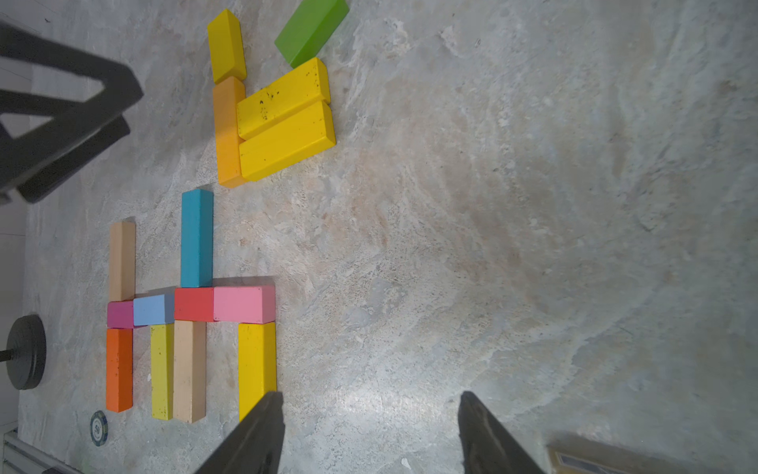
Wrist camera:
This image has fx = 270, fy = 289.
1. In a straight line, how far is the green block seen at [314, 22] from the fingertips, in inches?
9.7 in
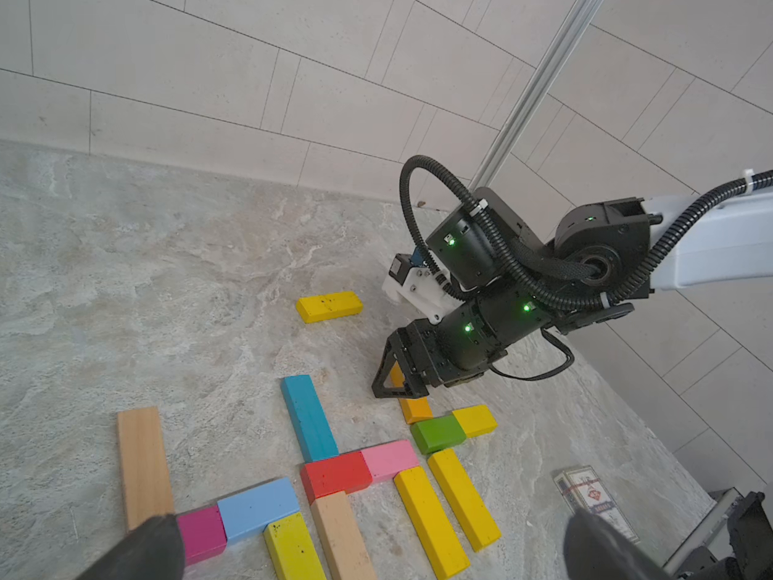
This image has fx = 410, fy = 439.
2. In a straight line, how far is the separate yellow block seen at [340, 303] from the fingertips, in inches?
17.6 in
